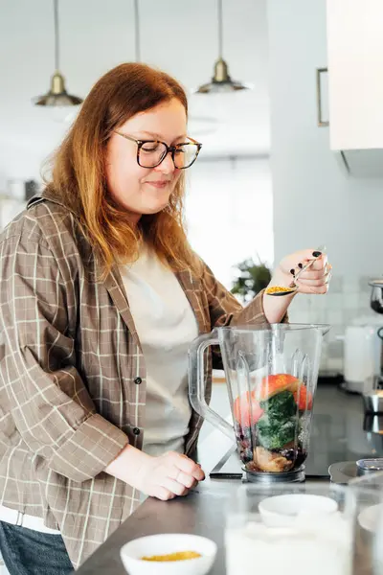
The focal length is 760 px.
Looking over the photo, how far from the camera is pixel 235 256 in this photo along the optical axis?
9.19 meters

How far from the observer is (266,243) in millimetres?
9234

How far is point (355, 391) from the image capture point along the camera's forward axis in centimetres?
211

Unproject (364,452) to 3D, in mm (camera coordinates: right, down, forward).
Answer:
(299, 286, 1310)

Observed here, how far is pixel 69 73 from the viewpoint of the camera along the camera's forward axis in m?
5.18

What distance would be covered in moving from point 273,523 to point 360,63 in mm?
927

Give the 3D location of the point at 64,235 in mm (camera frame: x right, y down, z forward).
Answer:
(-184, -76, 1101)

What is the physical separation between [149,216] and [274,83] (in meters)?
1.21

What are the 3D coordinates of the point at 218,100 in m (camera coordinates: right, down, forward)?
(0.13, -0.92, 3.72)

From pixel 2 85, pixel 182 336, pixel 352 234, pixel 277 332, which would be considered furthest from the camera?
pixel 2 85

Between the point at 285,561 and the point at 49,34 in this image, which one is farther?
the point at 49,34

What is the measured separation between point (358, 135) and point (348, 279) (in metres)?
1.09

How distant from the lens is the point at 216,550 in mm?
698

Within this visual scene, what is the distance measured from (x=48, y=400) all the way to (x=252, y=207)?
8.25 metres

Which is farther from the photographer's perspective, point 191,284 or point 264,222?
point 264,222

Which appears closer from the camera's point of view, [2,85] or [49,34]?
[49,34]

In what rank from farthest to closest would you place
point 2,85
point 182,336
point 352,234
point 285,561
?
point 2,85 > point 352,234 > point 182,336 > point 285,561

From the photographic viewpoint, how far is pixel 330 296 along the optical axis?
2.38m

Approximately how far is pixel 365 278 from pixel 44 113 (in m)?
4.52

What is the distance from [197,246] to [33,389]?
8.28 metres

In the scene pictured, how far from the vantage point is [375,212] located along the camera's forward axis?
237cm

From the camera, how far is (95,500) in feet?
3.52

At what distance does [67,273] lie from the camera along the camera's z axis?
1.08 meters
